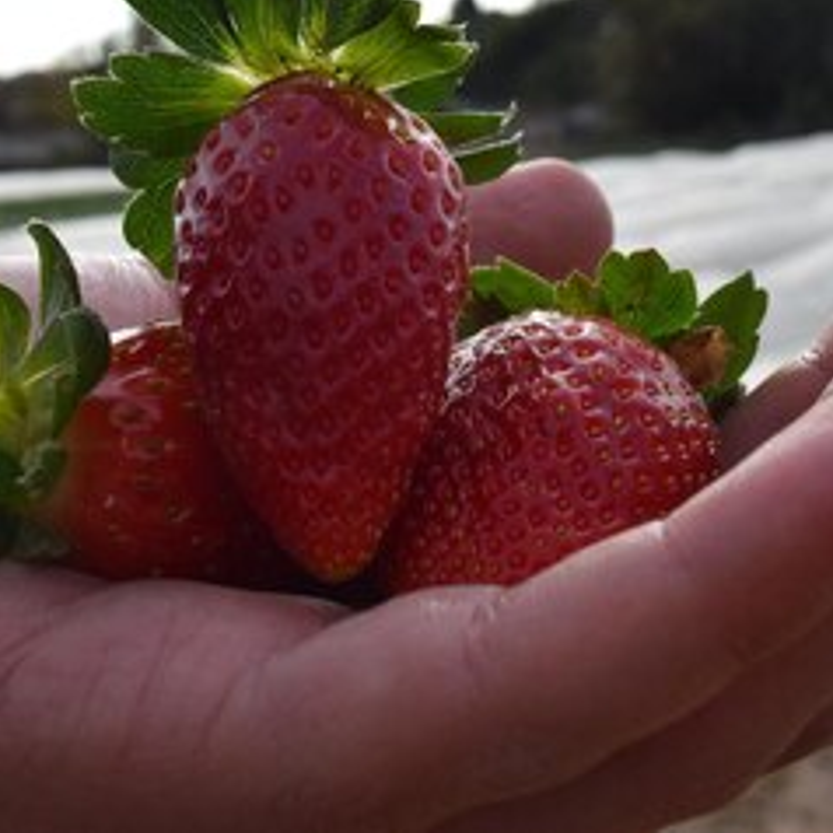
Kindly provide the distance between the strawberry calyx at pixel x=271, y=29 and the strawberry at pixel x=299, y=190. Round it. Around 2 centimetres
